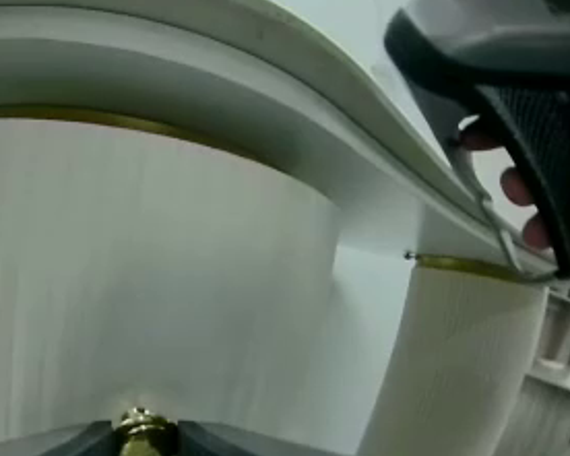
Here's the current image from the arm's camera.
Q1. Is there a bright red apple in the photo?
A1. No, there is no red apple in view.

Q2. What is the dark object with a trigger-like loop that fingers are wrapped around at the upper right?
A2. It appears to be the handle of a hand-held device.

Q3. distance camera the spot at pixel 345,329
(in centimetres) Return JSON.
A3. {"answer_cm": 90.4}

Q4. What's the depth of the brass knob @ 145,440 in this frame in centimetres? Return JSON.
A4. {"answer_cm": 8.6}

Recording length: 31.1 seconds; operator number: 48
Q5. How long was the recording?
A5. 31.1 seconds

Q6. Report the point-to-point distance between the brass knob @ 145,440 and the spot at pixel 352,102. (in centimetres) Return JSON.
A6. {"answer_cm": 17.2}

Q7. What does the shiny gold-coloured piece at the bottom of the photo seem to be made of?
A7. Brass or similar metal

